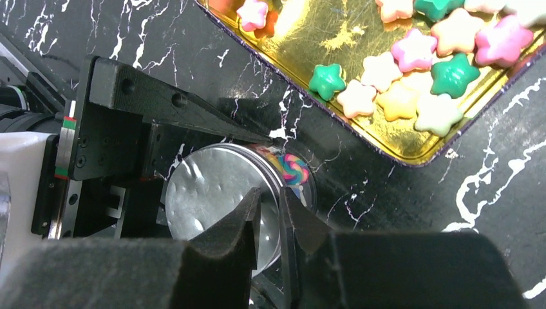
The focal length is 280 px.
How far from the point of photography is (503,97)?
0.155 meters

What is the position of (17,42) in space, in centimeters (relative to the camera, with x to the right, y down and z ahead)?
(-34.4, -15.4, 37.2)

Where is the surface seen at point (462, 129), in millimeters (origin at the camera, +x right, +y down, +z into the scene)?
(102, -15, 149)

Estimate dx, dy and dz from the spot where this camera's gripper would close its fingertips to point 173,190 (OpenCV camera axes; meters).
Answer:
(-0.062, 0.002, 0.028)

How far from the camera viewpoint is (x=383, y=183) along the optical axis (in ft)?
0.617

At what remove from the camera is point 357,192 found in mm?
196

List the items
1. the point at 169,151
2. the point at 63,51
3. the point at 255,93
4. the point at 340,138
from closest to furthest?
the point at 340,138 → the point at 255,93 → the point at 169,151 → the point at 63,51

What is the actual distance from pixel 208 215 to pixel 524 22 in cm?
19.4

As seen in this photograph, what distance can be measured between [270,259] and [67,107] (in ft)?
0.425

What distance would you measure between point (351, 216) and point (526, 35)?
0.453 ft

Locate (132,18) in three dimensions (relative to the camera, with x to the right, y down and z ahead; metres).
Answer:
(-0.140, -0.138, 0.275)

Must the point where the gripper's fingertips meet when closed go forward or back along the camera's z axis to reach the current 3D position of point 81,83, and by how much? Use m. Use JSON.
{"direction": "back", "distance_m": 0.021}

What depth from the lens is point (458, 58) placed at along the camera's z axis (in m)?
0.149

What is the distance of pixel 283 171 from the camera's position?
0.165 m

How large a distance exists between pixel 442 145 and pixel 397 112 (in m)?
0.031

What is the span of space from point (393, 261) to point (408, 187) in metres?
0.167

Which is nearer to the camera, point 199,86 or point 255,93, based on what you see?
point 255,93

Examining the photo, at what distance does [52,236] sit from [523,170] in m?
0.255

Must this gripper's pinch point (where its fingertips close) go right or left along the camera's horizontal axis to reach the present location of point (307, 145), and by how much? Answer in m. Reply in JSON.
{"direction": "right", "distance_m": 0.027}

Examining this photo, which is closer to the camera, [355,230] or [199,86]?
[355,230]

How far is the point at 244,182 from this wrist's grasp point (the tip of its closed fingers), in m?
0.016

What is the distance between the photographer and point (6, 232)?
12.2 centimetres

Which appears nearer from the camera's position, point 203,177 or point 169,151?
point 203,177

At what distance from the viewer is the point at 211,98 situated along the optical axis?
0.242 m

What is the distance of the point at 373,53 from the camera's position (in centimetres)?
17.9

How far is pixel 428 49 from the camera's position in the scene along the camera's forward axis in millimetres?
152

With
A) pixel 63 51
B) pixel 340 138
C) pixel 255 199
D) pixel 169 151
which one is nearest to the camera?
pixel 255 199
